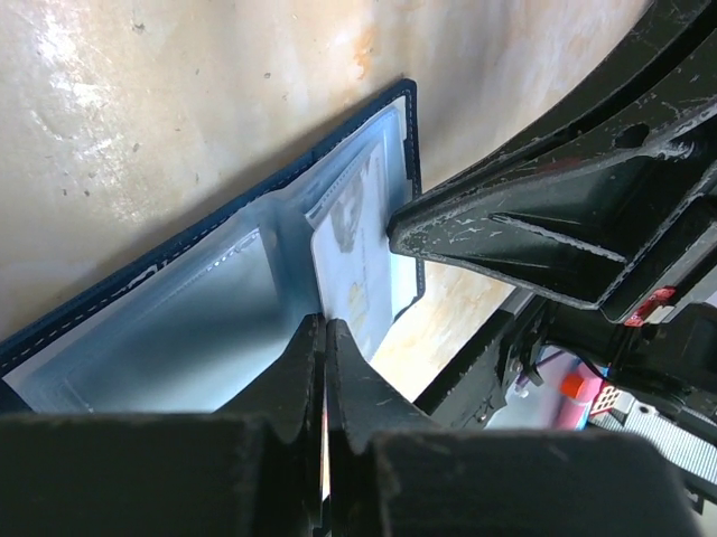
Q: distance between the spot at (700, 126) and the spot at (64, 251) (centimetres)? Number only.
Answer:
17.4
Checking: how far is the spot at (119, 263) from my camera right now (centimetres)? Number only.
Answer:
10.8
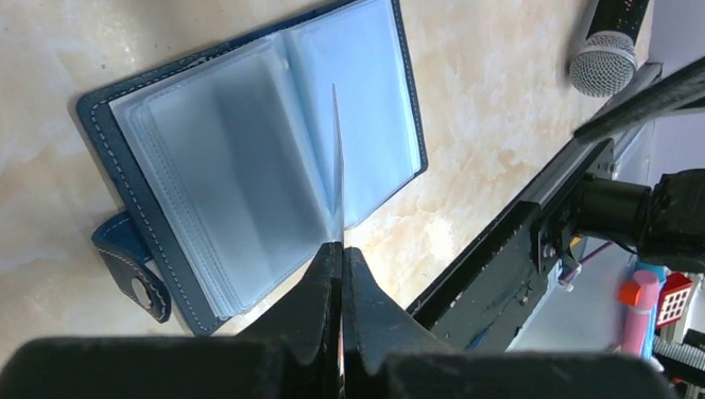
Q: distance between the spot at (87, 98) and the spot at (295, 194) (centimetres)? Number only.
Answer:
9.0
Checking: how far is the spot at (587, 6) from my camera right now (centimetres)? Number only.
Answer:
41.6
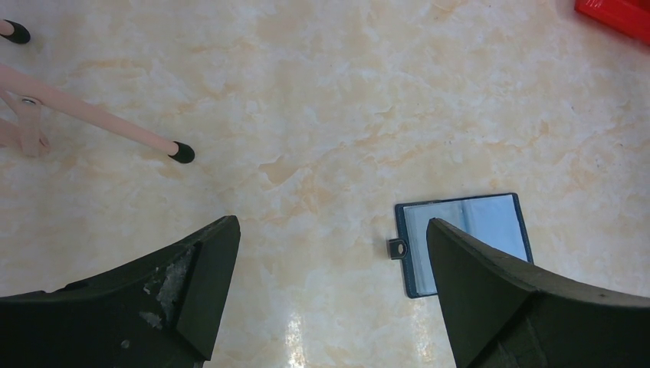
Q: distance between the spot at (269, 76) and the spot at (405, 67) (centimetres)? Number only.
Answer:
17.0
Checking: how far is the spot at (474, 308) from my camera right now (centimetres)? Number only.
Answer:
9.8
